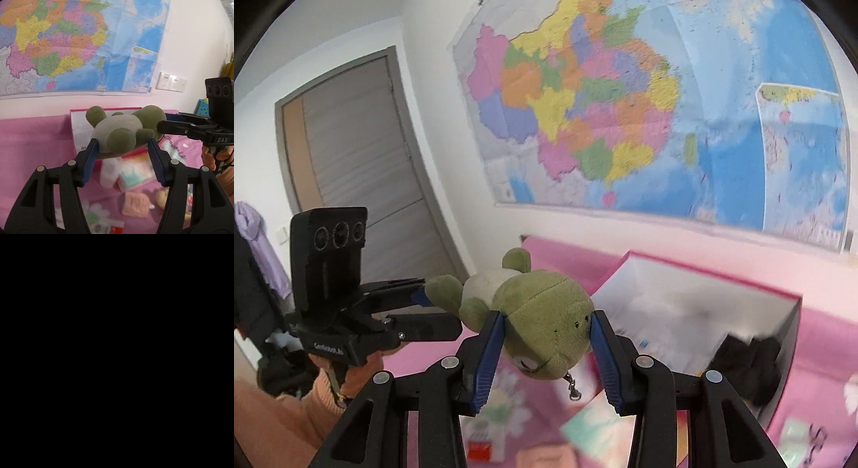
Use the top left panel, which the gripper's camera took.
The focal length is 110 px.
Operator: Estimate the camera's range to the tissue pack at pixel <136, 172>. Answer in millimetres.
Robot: 255
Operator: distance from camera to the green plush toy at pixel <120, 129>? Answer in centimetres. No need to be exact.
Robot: 12
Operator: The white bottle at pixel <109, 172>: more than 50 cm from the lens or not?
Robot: no
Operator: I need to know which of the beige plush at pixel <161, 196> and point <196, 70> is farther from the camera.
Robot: point <196, 70>
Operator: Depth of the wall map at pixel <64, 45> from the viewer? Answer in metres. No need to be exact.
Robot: 0.25
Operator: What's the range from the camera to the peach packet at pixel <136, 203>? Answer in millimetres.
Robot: 214
